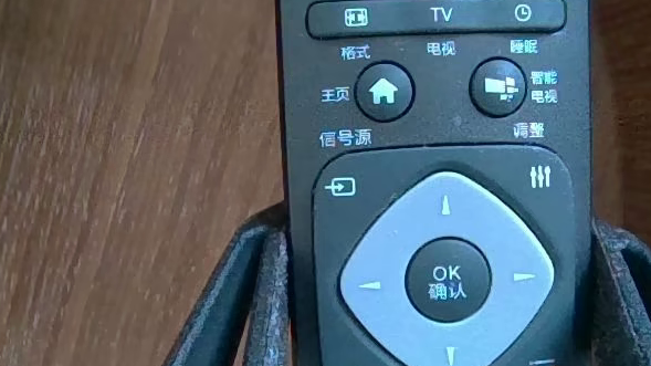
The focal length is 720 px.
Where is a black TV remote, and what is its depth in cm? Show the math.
Pixel: (437, 73)
Edge pixels: (289, 249), (591, 246)
Apparent size = sqrt((591 - 289)**2 + (249 - 246)**2) = 302 px
Physical size ~ 4.8 cm
Distance = focal length * physical size / apparent size = 720 * 4.8 / 302 = 11.4 cm
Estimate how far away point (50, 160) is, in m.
0.206
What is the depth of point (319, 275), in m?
0.112
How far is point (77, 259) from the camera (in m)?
0.210
